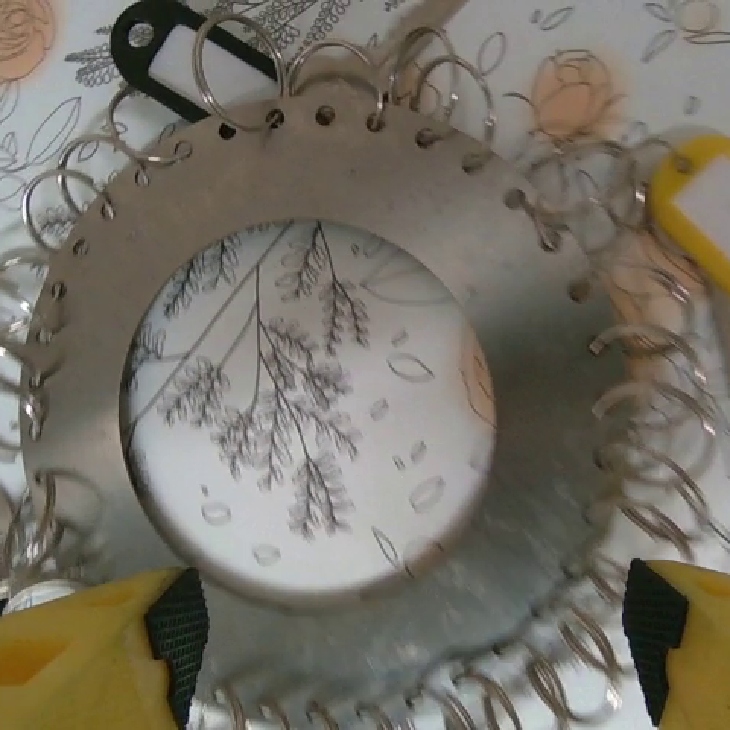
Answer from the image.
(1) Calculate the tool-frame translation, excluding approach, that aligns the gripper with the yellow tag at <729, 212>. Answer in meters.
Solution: It's 0.064m right and 0.049m up.
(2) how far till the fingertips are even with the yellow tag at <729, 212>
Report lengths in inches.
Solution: 2.0in in the pointing direction.
